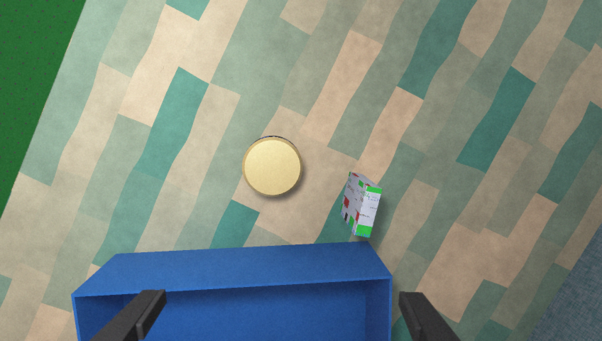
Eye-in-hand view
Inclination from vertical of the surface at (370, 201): 90°
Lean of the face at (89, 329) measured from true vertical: 0°
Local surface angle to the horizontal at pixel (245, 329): 0°
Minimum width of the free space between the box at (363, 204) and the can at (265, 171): 7.3 cm
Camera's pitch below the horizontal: 79°
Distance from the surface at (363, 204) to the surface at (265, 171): 14.2 cm
